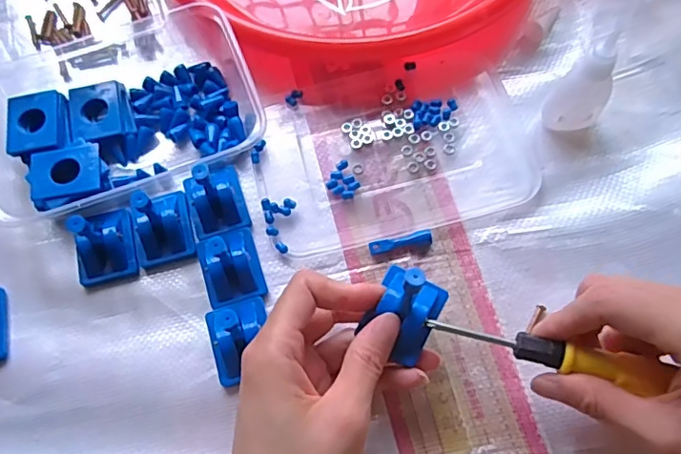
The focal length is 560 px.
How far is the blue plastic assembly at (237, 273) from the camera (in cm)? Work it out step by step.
Edge pixels: (222, 233), (239, 300)
Actual size ≈ 4.0 cm
Size in pixels = √((239 − 222)² + (300 − 233)²) = 69 px
Depth = focal length × actual size / size in pixels = 560 × 4.0 / 69 = 32.5 cm
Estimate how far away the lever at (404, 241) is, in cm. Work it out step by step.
Edge pixels: (368, 248), (432, 238)
Actual size ≈ 3.8 cm
Size in pixels = √((432 − 368)² + (248 − 238)²) = 65 px
Depth = focal length × actual size / size in pixels = 560 × 3.8 / 65 = 32.7 cm
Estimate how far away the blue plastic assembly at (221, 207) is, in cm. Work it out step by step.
Edge pixels: (202, 164), (220, 233)
Actual size ≈ 4.2 cm
Size in pixels = √((220 − 202)² + (233 − 164)²) = 71 px
Depth = focal length × actual size / size in pixels = 560 × 4.2 / 71 = 33.1 cm
